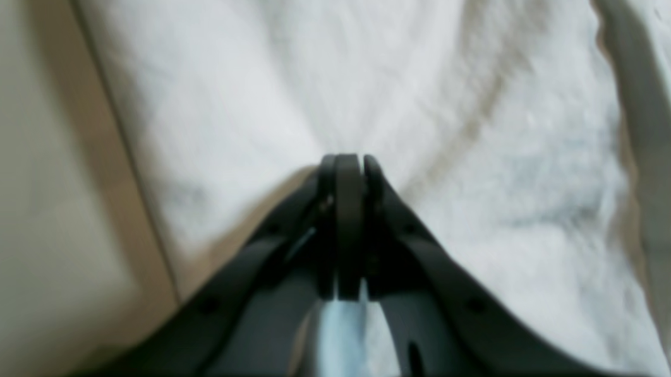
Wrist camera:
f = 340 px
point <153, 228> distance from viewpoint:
10.2 centimetres.
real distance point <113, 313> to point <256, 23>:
9.9 centimetres.
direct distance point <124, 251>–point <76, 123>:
3.9 centimetres.
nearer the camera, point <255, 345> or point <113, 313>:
Point <255, 345>.
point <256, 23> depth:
11.6 centimetres.
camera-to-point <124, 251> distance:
10.0 centimetres.
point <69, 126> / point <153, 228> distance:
3.7 centimetres.
